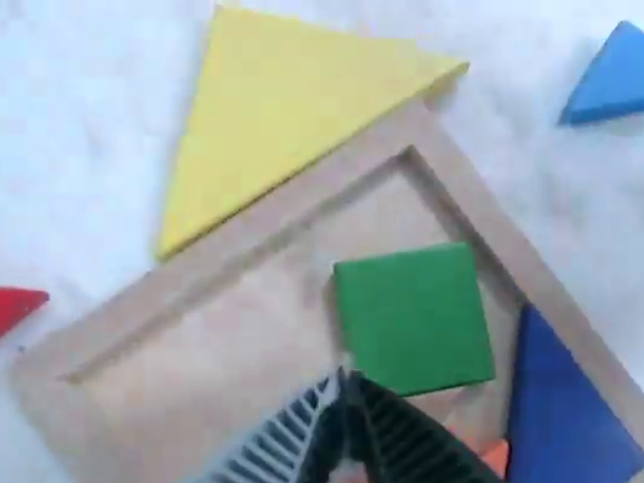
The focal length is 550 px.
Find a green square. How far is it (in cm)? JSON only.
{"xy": [410, 306], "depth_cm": 13.6}
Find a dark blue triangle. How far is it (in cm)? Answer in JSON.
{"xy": [573, 452], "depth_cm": 13.5}
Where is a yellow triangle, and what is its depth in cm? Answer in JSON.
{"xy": [289, 87], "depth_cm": 14.2}
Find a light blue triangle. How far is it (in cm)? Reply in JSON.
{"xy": [634, 75], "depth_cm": 15.1}
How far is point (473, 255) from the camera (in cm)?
14.7
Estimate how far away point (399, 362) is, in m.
0.14
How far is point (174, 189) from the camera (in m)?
0.14
